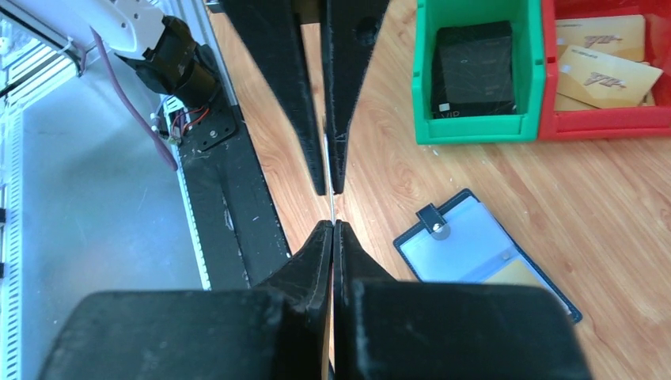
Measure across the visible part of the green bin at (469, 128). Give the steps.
Actual size ≈ 12.1 cm
Edge pixels: (413, 72), (545, 72)
Size in the image = 545 − 413 = 132 px
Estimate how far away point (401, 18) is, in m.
0.475
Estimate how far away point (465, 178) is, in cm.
38.2
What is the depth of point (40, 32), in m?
0.631
